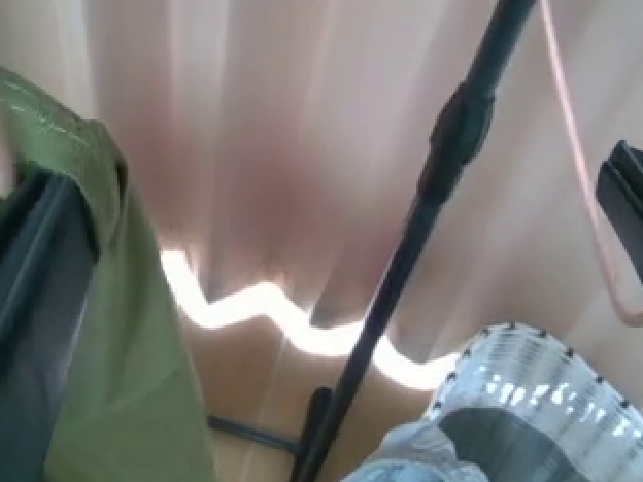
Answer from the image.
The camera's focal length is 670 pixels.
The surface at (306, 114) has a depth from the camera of 34 inches.
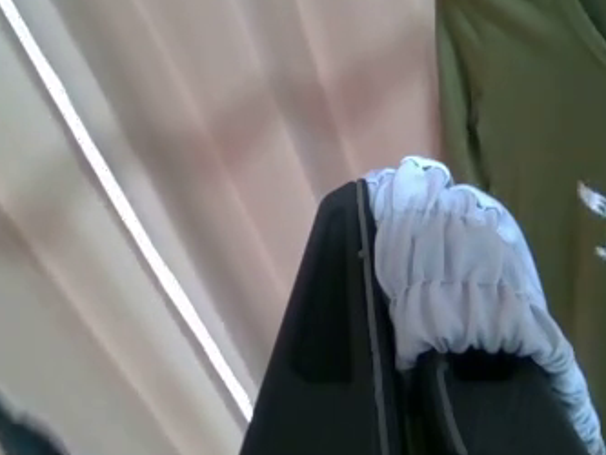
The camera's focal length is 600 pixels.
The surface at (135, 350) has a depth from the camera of 30 inches.
